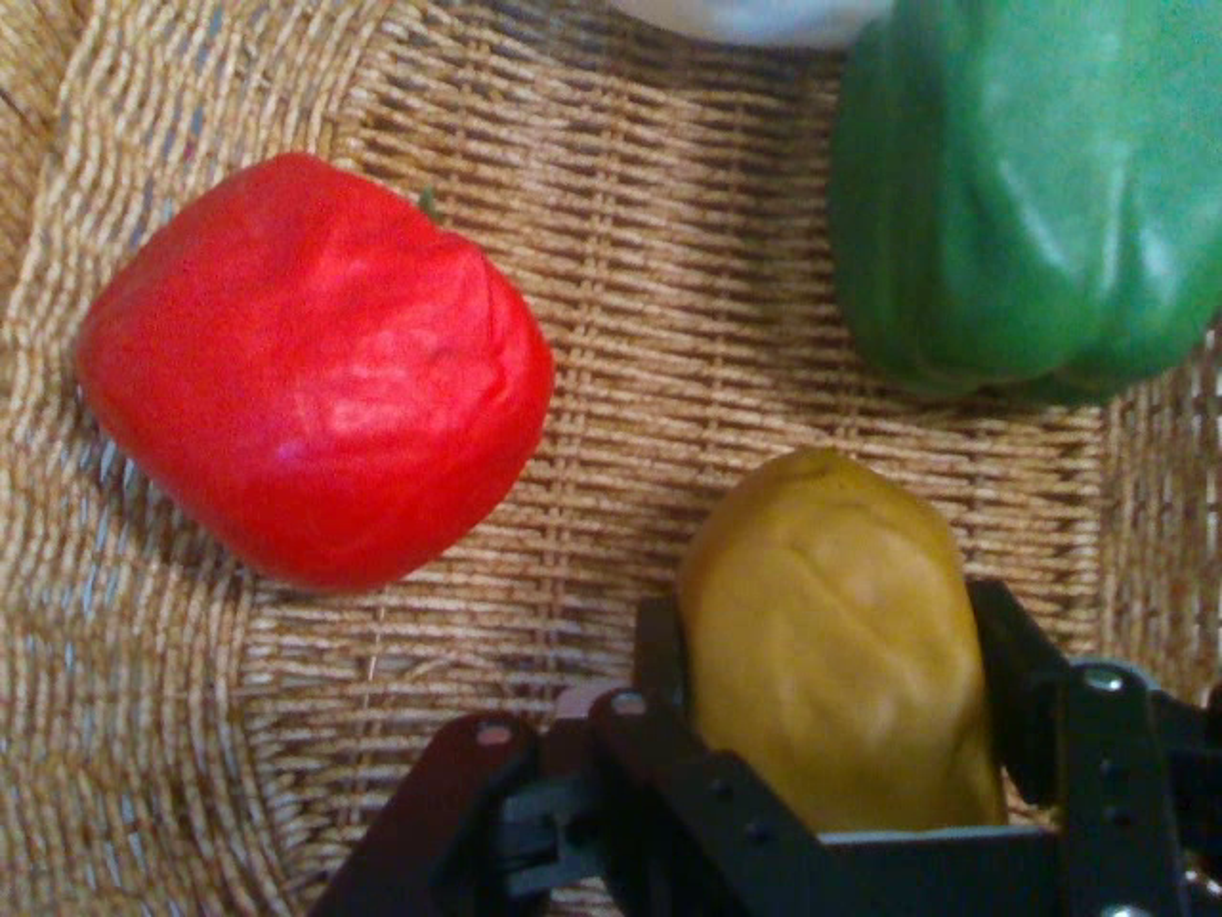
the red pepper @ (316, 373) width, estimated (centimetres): 7.2
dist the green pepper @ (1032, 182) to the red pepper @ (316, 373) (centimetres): 12.3
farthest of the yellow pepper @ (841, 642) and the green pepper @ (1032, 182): green pepper
